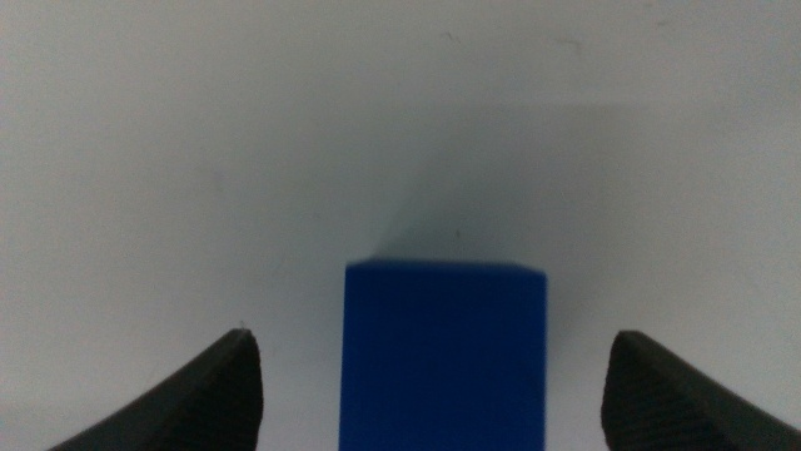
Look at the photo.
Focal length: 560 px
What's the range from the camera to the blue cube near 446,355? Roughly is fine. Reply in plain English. Around 5 inches.
